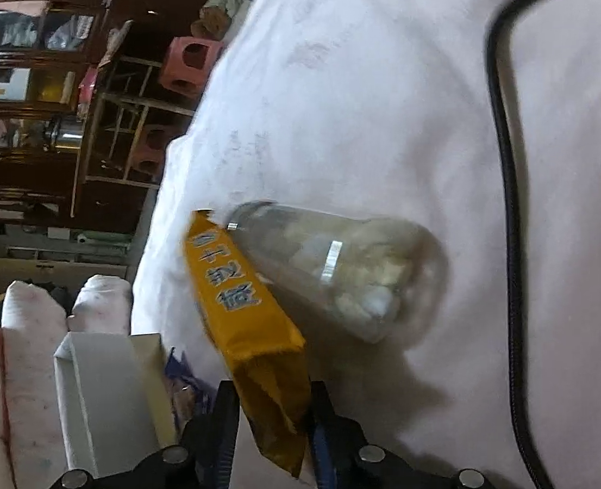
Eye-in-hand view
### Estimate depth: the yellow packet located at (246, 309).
0.100 m

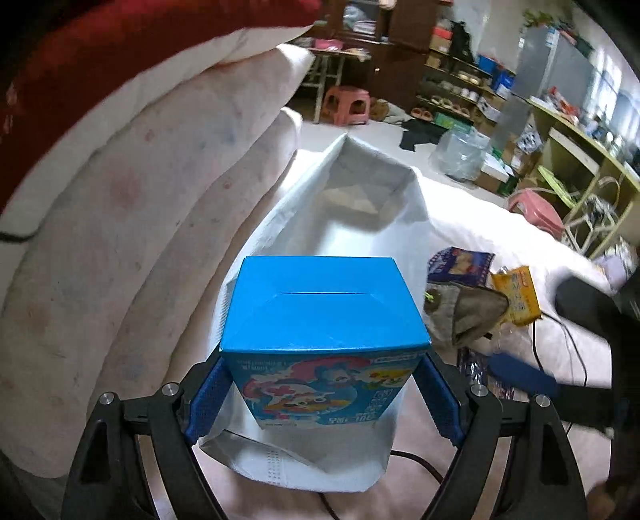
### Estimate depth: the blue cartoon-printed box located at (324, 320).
0.084 m

